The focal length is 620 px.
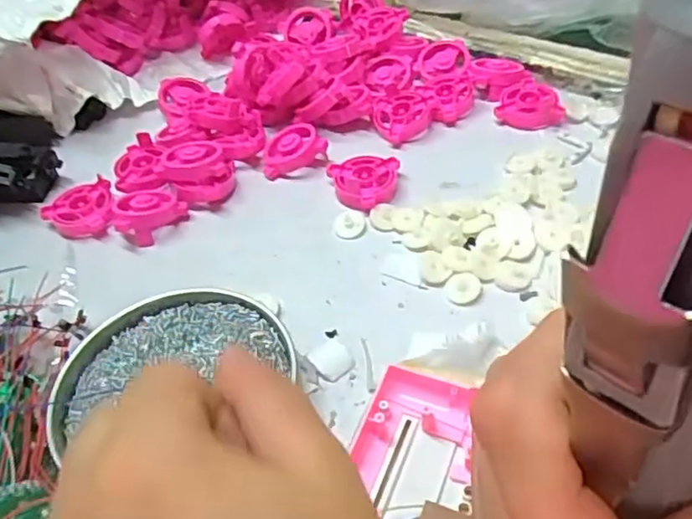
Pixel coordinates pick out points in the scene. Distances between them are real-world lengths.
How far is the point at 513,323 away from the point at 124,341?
24.1 cm

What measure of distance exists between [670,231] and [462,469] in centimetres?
23.6

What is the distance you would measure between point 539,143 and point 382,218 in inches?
6.19

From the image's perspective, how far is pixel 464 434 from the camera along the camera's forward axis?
0.301m

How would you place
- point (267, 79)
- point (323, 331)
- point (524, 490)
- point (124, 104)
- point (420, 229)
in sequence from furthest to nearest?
point (124, 104) → point (267, 79) → point (420, 229) → point (323, 331) → point (524, 490)

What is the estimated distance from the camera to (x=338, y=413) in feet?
1.156

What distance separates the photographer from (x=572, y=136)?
1.637ft

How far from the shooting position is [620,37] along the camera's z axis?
0.595 m

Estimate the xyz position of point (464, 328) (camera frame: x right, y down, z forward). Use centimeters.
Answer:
(7.3, 4.2, 37.9)

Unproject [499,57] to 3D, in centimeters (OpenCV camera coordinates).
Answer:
(14.4, -18.9, 57.9)

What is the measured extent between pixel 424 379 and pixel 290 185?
0.238 metres

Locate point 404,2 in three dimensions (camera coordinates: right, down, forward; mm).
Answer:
(59, -258, 623)

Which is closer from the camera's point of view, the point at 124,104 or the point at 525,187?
the point at 525,187

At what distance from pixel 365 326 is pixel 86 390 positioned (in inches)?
6.69

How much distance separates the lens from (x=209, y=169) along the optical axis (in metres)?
0.473

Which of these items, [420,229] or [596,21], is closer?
[420,229]

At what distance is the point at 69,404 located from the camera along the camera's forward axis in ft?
1.158

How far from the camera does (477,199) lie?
45.8cm

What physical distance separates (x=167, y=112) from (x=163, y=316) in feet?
0.792

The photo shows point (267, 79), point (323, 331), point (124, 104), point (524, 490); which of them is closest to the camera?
point (524, 490)

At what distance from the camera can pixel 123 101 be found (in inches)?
22.63

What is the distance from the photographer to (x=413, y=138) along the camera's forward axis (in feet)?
1.708

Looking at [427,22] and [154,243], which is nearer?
[154,243]
